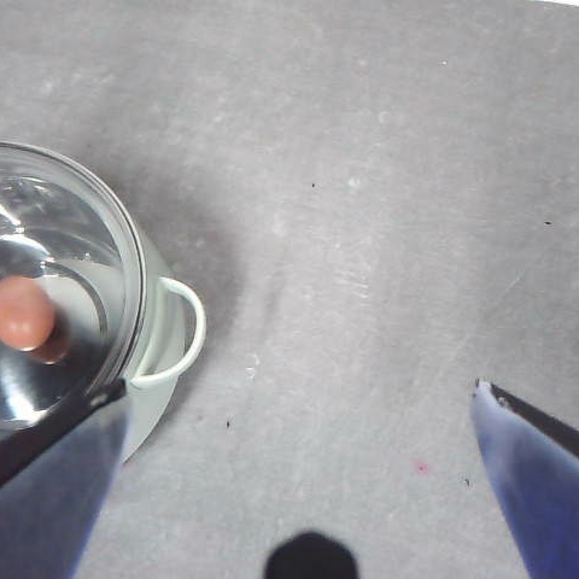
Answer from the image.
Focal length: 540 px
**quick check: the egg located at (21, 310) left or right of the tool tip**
Left.

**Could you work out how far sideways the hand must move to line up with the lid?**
Left by 21.8 centimetres.

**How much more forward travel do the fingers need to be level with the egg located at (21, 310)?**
Approx. 23.7 centimetres.

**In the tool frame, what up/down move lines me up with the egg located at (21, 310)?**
Down by 8.1 centimetres.

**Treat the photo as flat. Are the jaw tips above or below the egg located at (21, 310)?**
Below.

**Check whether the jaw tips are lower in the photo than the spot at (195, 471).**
No.

